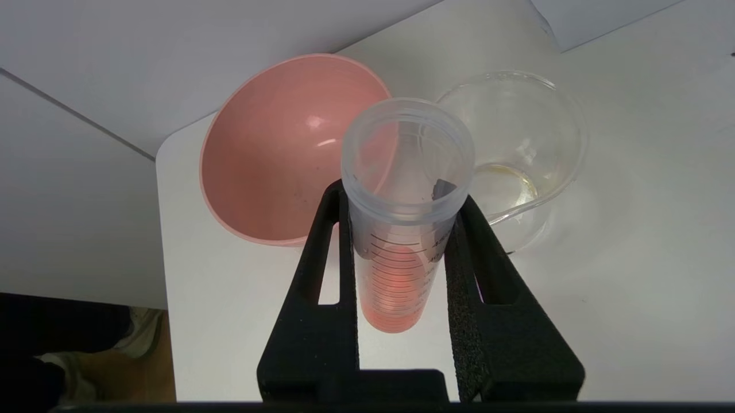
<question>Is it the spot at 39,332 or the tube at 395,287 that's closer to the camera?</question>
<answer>The tube at 395,287.</answer>
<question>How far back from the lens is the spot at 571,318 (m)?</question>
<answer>0.24 m.</answer>
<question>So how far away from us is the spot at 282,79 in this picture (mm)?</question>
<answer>297 mm.</answer>
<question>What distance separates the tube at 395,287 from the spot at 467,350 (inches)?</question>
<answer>2 in.</answer>
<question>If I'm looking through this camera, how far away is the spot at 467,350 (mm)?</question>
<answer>79 mm.</answer>
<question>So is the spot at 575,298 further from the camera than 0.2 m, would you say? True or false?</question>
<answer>True.</answer>
